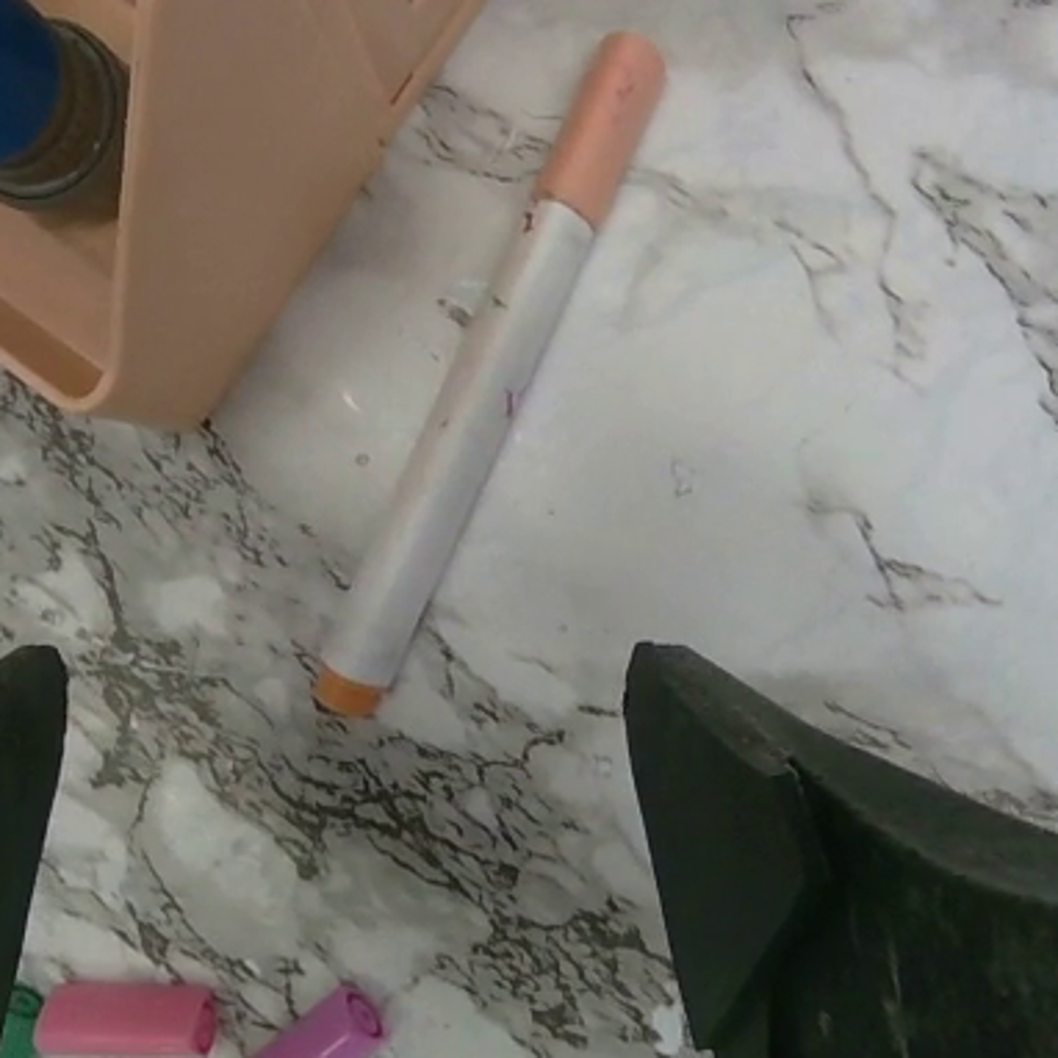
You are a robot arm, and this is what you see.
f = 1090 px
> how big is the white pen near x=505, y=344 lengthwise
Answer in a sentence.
I'd guess 13 cm.
